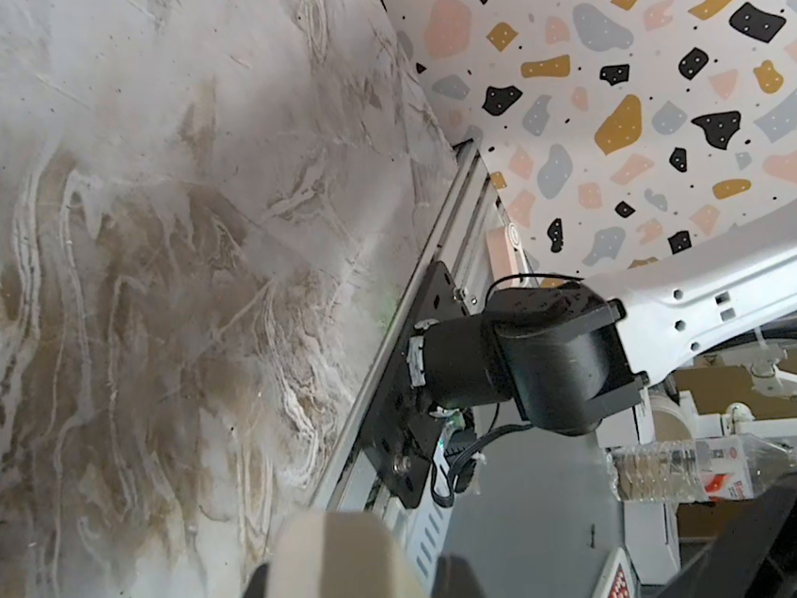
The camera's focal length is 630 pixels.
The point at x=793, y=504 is 239 mm above the table.
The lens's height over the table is 248 mm.
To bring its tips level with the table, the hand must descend 184 mm.
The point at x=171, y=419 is 0 mm above the table.
